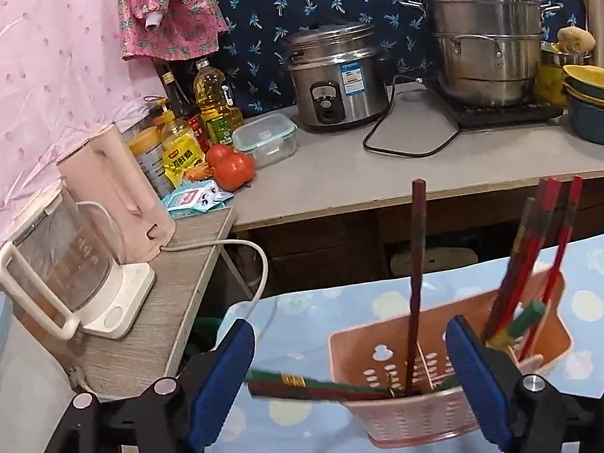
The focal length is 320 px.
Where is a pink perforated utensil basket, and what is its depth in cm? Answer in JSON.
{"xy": [368, 353], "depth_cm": 23.5}
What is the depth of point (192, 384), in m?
0.073
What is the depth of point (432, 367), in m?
0.271
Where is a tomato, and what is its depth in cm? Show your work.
Pixel: (237, 169)
Endpoints: (216, 182), (251, 159)
Apparent span = sqrt((251 - 216)^2 + (182 - 159)^2) = 42 px
Actual span: about 8.8 cm
Distance from the camera = focal length * actual span / apparent span = 320 * 8.8 / 42 = 67.0 cm
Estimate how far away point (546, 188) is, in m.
0.166
